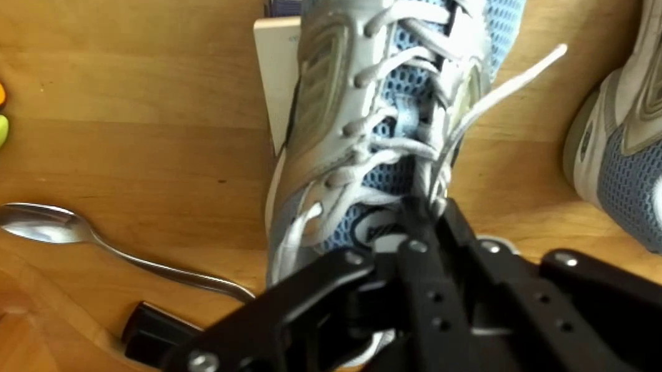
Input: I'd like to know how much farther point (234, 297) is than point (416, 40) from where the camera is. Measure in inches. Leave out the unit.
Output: 10.8
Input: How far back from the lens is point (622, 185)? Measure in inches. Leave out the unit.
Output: 10.5
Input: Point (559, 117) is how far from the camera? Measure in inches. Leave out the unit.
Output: 12.2
